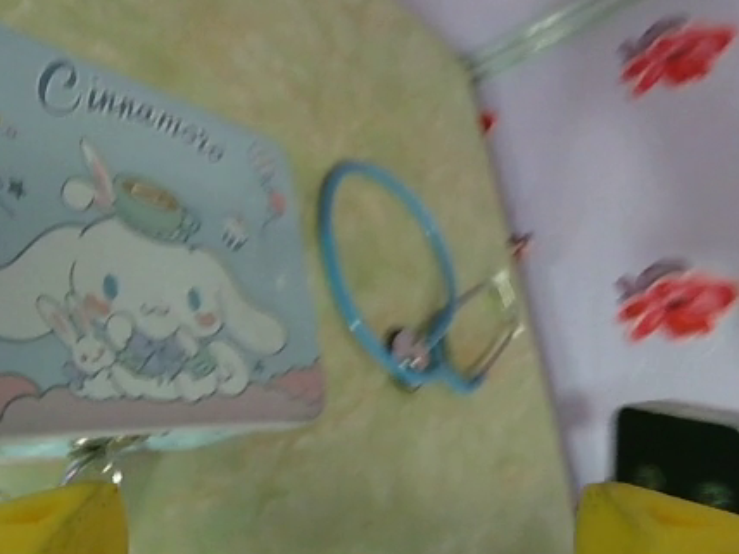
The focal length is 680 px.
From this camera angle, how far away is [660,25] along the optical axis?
0.769 metres

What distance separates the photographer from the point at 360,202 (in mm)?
516

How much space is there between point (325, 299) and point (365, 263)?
0.214 ft

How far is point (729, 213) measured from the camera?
27.70 inches

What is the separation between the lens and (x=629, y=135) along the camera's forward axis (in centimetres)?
77.4

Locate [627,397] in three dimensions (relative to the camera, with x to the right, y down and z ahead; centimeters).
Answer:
(27.3, 12.8, 73.0)

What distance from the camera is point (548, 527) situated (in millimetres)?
609

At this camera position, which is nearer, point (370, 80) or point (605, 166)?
point (370, 80)

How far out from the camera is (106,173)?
22.4cm

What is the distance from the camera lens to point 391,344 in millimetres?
481

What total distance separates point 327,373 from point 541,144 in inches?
20.76

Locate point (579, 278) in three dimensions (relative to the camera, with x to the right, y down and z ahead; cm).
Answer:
(23.8, 0.2, 78.0)

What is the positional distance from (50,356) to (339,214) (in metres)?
0.311

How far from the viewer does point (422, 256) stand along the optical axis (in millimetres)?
573

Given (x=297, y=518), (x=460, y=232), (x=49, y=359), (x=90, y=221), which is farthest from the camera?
(x=460, y=232)

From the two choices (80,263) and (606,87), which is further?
(606,87)

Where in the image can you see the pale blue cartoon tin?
[49,245]

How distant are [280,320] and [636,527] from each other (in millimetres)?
210
